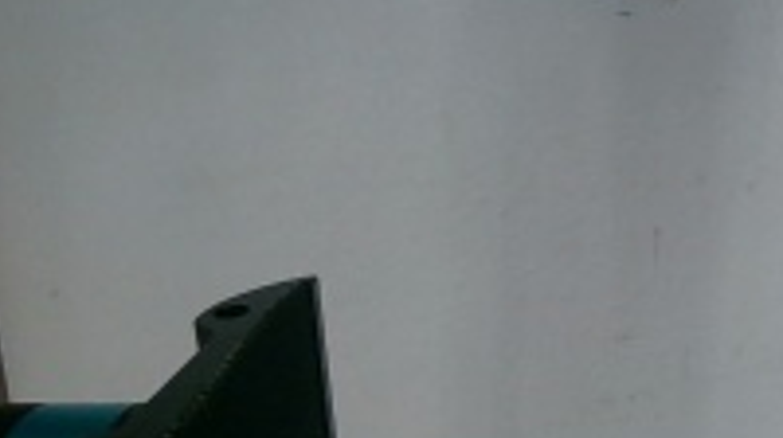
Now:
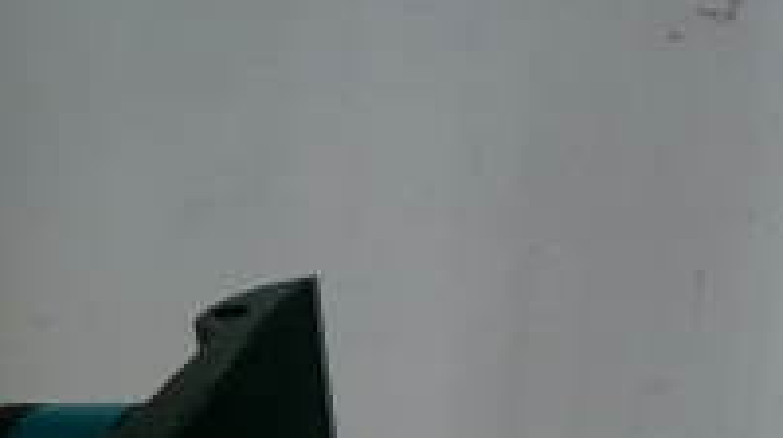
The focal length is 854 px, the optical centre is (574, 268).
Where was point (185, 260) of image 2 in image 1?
[186, 231]
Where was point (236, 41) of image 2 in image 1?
[227, 28]
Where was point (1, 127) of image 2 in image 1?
[13, 112]
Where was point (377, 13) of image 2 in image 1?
[355, 0]
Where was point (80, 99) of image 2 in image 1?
[85, 85]
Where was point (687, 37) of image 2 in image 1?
[636, 14]
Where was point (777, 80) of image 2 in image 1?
[719, 51]
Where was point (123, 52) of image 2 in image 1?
[123, 41]
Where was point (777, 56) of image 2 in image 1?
[718, 30]
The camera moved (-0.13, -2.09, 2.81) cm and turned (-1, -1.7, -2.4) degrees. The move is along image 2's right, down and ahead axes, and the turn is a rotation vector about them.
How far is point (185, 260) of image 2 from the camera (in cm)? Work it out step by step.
In image 1: (186, 231)
Lens distortion: small
Corrected for the turn = (186, 231) rotated by (1, 1.7, 2.4) degrees = (218, 201)
Parallax in y = 201 − 260 = -59 px
Pixels from centre = 201 − 268 = -67 px
Depth = (focal length × move down − pixels from centre × move ahead) ÷ parallax = (854 × (-2.09) − (-67) × 2.81) ÷ (-59) = (-1784.86 − (-188.27)) ÷ (-59) = -1596.59 ÷ (-59) = 27.1 cm
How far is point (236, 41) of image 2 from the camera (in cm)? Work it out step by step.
In image 1: (227, 28)
Lens distortion: small
Corrected for the turn = (227, 28) rotated by (1, 1.7, 2.4) degrees = (265, 1)
Parallax in y = 1 − 41 = -40 px
Pixels from centre = 1 − 268 = -267 px
Depth = (focal length × move down − pixels from centre × move ahead) ÷ parallax = (854 × (-2.09) − (-267) × 2.81) ÷ (-40) = (-1784.86 − (-750.27)) ÷ (-40) = -1034.59 ÷ (-40) = 25.9 cm
